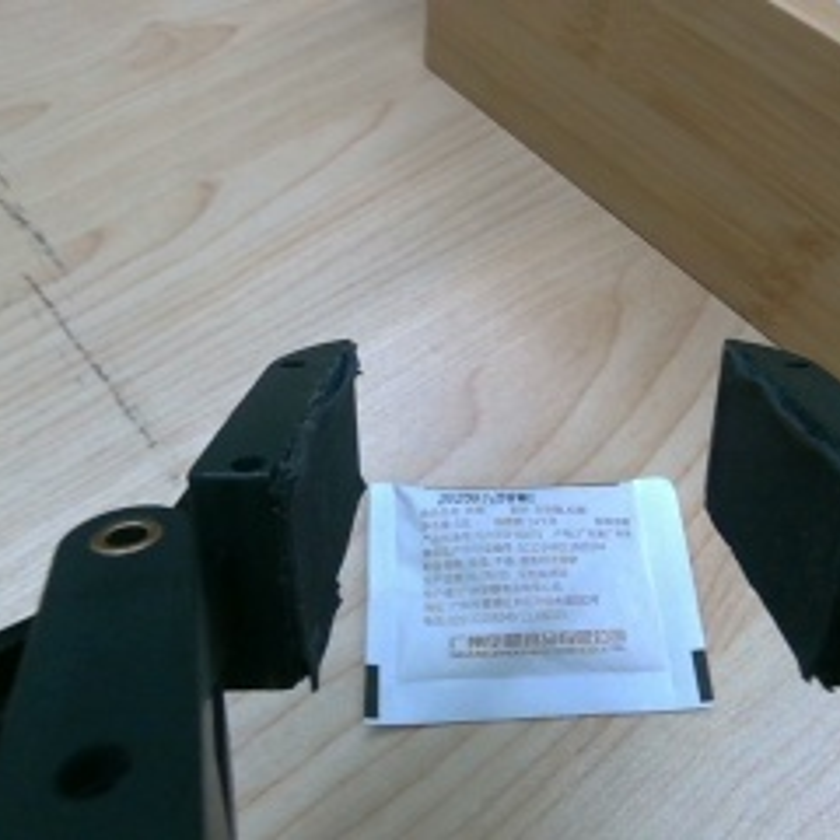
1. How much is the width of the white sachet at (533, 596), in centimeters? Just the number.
4.6
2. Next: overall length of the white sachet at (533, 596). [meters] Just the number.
0.067
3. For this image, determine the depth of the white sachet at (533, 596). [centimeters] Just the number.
15.3
